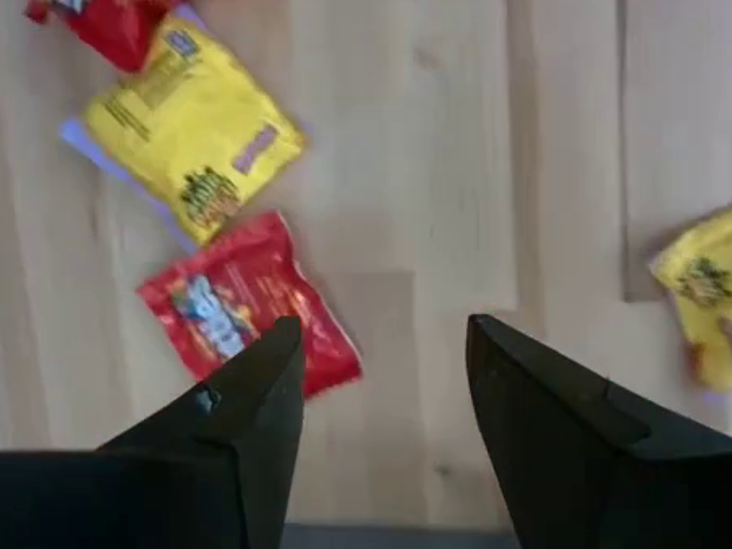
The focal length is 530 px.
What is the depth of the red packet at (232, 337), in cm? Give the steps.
Actual size ≈ 6.9 cm
Edge pixels: (184, 365), (317, 290)
Size in the image = √((317 − 184)² + (365 − 290)²) = 153 px
Distance = focal length × actual size / size in the image = 530 × 6.9 / 153 = 23.9 cm
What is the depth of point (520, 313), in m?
0.226
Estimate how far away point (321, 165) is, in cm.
22.5
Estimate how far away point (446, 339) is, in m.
0.230
